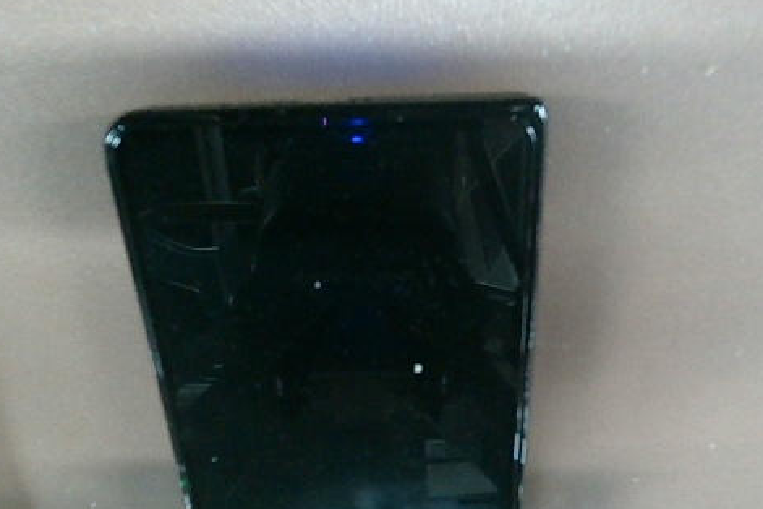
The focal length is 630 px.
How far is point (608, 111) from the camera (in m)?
0.117
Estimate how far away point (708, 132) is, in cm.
11.8
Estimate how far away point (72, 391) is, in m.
0.142
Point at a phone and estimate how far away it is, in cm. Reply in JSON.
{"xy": [332, 255], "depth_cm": 10.5}
